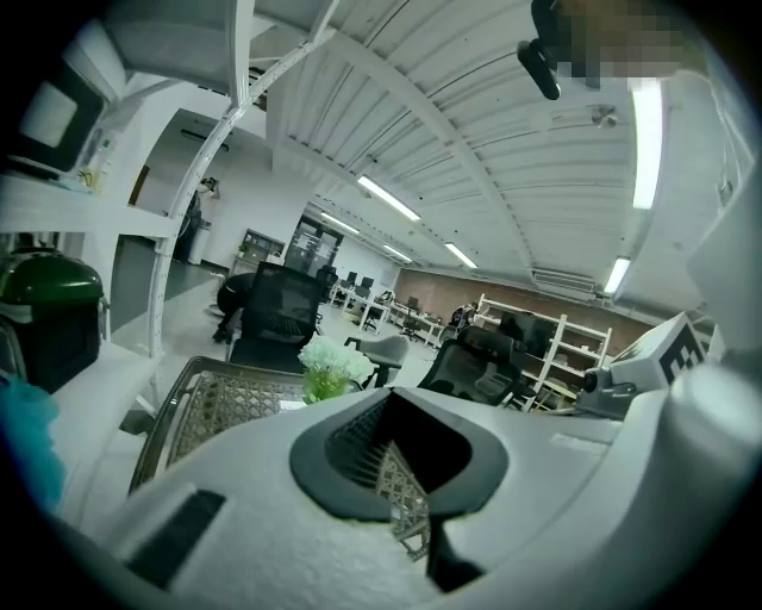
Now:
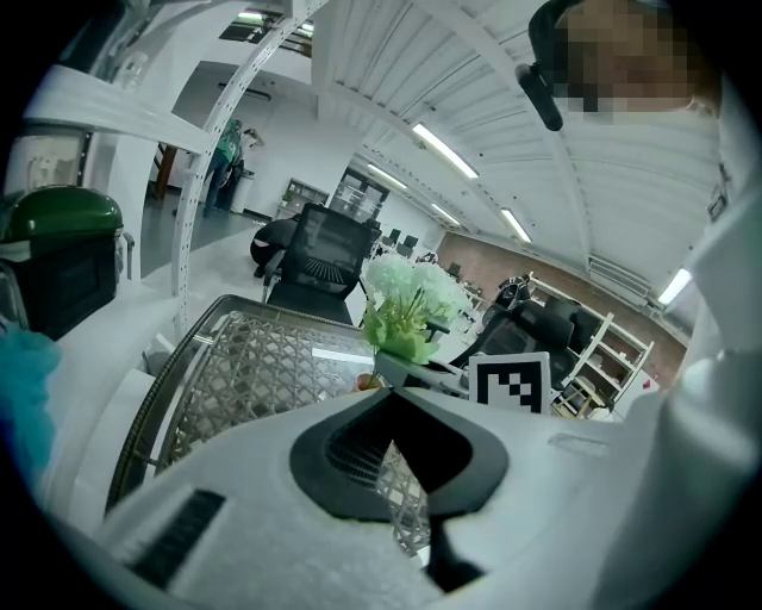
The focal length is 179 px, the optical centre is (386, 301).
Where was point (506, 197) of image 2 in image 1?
[448, 232]
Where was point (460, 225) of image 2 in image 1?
[412, 261]
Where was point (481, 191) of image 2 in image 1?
[426, 229]
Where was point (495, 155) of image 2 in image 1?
[433, 197]
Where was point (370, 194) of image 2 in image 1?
[326, 240]
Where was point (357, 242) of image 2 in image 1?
[312, 294]
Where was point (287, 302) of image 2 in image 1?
[248, 358]
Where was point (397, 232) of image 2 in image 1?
[353, 275]
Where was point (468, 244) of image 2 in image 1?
[422, 278]
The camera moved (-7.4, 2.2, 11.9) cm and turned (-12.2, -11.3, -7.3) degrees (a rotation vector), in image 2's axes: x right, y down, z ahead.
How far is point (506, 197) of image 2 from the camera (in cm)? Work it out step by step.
Match in image 1: (448, 232)
Lens distortion: too large to triangulate
Depth by eye ≈ 278.1 cm
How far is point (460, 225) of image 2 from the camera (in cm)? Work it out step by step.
Match in image 1: (412, 261)
Lens distortion: small
Without the rotation = (412, 261) rotated by (12.2, 11.3, 7.3) degrees = (461, 221)
Parallax in y = 221 - 225 = -4 px, too small to triangulate
Depth by eye ≈ 449.6 cm
